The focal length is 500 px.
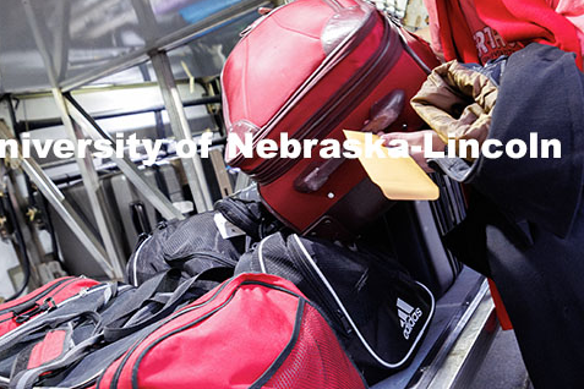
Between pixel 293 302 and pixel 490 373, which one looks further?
pixel 490 373

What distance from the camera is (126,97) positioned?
177 inches

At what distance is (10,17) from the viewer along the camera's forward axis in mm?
1925

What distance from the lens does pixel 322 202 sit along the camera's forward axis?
129 centimetres

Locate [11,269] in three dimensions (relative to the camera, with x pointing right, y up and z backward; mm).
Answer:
(-2025, -538, -3498)

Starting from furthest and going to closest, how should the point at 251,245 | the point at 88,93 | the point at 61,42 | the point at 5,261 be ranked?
the point at 88,93
the point at 5,261
the point at 61,42
the point at 251,245

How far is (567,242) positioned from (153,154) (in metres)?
3.50

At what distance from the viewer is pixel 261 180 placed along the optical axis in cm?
128

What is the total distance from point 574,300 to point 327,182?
0.55 m

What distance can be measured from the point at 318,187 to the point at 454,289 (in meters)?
0.79

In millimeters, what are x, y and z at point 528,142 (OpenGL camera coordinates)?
(391, 91, -880)

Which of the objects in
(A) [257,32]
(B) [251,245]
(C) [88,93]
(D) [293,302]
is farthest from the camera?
(C) [88,93]

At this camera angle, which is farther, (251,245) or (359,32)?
(251,245)

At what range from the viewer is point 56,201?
3296 mm

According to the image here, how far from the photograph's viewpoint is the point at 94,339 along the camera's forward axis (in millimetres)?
1036

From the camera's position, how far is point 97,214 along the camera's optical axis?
10.8 feet

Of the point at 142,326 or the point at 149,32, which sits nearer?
the point at 142,326

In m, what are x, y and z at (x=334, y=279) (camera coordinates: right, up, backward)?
(0.10, -0.20, -1.27)

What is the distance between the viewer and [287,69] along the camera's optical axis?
3.87 feet

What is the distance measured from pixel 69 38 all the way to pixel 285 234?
5.75 feet

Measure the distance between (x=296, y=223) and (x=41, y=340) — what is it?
67cm

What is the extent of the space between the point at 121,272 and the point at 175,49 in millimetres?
1618

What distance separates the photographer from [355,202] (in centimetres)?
131
